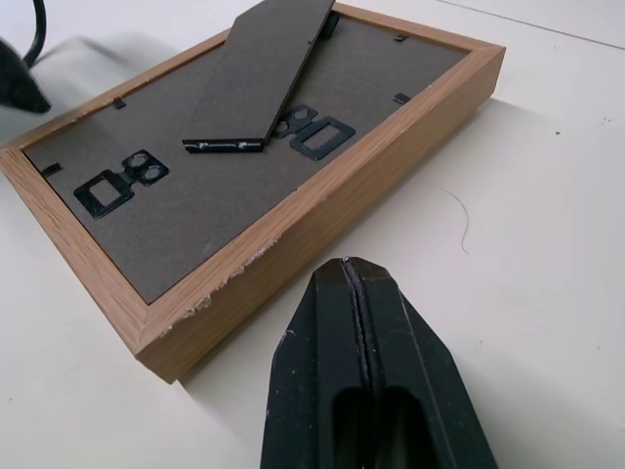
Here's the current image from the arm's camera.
Input: From the camera's point of view, which is nearer: the point at (134, 64) or the stand at (263, 73)? Answer in JSON.
Output: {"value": "stand at (263, 73)"}
Input: Report the depth value at the point at (409, 84). (Unit: centimetres) Roughly is fine. Answer in JSON.
Output: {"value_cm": 15}
Input: Looking at this photo, what's the depth of the point at (95, 38), in centimetres? Roughly is fine. Answer in JSON.
Output: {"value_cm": 26}
Input: Estimate depth: the point at (410, 63). (Unit: centimetres) Roughly is fine. Answer in JSON.
Output: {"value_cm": 16}
